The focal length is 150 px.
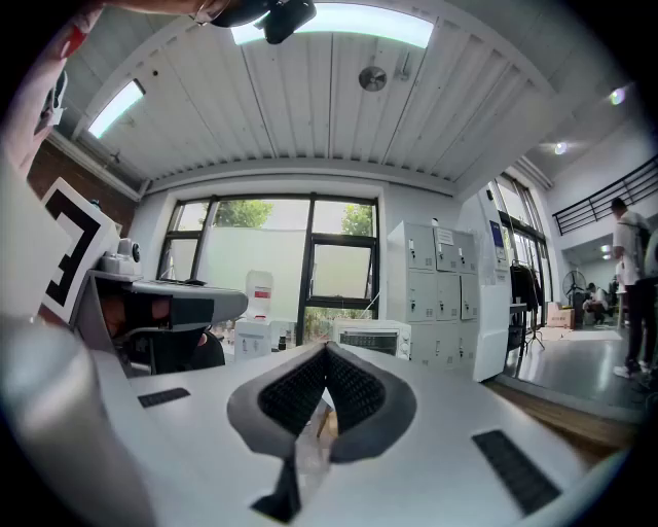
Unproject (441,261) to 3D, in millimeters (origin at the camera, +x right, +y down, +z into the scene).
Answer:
(1039, -48, 1251)

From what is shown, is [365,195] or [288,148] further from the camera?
[365,195]

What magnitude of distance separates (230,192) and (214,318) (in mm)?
2712

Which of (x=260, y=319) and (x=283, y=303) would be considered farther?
(x=283, y=303)

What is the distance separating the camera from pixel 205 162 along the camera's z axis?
1698mm

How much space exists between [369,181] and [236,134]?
1783 mm

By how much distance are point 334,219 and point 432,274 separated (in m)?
1.426

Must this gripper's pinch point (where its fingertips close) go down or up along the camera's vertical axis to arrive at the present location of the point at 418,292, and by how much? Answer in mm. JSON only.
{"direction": "down", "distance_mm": 164}

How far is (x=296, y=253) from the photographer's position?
6.488ft

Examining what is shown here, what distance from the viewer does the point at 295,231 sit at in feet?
6.716

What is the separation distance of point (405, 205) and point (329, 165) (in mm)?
1116

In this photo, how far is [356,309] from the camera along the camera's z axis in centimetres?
184.9

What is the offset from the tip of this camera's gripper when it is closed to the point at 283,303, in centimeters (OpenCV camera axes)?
(-55.7, 39.5, 176.4)

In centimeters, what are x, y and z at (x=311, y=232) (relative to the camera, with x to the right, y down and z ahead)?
(-22.9, -45.4, 198.4)

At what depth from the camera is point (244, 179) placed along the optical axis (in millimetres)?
1843

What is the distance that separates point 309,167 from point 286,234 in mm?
926

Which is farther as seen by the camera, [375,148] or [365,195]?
[365,195]

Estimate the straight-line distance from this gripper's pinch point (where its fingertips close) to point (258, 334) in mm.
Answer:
1385

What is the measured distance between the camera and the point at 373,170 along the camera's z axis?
1796 millimetres

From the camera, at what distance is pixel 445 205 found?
188.6 cm

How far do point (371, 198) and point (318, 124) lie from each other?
122.7 centimetres

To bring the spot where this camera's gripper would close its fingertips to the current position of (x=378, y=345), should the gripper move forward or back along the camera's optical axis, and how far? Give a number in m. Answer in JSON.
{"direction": "forward", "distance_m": 0.659}

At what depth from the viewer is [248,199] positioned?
2125 mm

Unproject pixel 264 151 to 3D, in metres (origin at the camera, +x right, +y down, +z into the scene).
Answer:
(-0.840, -1.516, 1.690)

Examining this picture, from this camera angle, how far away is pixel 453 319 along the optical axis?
45.36 inches
